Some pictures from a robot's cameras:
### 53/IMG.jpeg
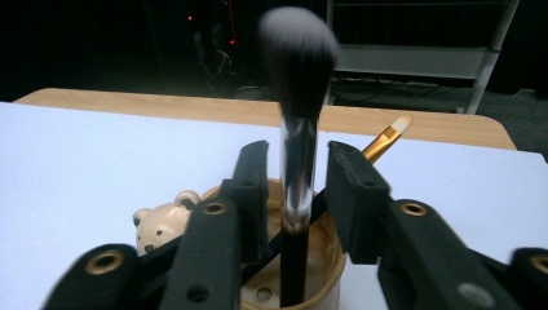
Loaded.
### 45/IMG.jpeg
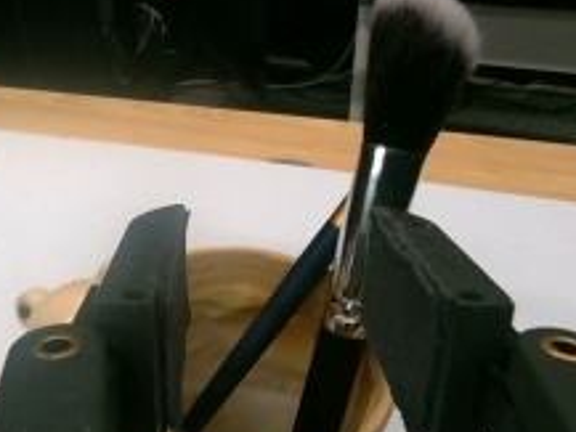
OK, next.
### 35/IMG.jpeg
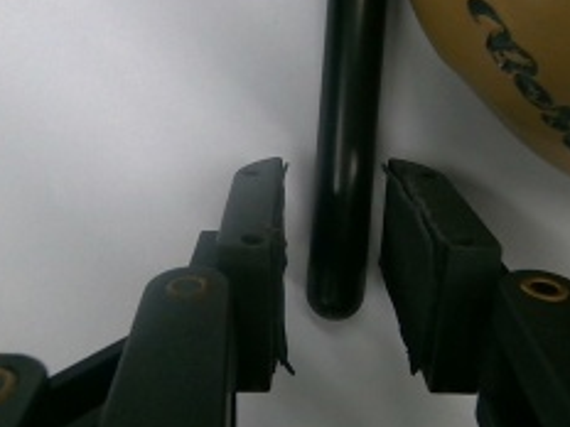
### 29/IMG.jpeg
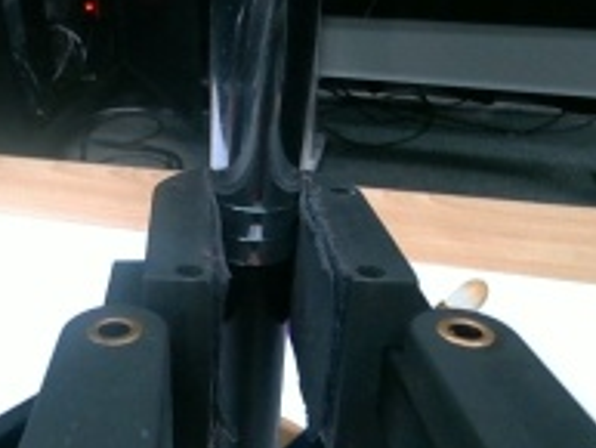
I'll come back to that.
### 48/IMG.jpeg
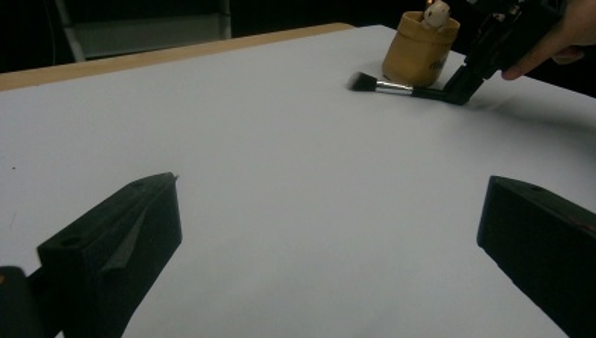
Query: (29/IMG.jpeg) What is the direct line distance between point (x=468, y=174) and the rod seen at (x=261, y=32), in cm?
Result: 178.6cm
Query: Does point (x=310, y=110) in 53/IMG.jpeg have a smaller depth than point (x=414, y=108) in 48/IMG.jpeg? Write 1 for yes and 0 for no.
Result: 1
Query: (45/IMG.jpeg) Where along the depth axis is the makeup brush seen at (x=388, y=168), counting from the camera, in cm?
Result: 11.5cm
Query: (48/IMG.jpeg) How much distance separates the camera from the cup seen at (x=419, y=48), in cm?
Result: 37.2cm
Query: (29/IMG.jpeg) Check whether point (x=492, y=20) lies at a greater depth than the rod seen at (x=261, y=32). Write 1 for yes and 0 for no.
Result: 1
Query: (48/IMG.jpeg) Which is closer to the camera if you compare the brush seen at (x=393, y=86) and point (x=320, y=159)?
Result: point (x=320, y=159)
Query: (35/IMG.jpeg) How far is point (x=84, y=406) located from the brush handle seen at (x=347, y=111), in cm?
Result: 5.7cm
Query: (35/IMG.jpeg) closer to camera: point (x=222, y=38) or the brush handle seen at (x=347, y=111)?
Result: the brush handle seen at (x=347, y=111)
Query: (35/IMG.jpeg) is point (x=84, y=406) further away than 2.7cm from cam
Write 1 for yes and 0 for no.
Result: 1
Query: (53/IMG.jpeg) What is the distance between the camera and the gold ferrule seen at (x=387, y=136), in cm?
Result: 10.2cm
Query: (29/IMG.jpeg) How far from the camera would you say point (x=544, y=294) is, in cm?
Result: 32.7cm
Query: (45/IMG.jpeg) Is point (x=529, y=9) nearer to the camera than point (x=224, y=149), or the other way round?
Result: point (x=224, y=149)
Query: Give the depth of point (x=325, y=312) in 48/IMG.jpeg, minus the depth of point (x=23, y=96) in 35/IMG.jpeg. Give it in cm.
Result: 4.8cm
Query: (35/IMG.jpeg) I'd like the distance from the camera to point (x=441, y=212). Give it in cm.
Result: 7.8cm
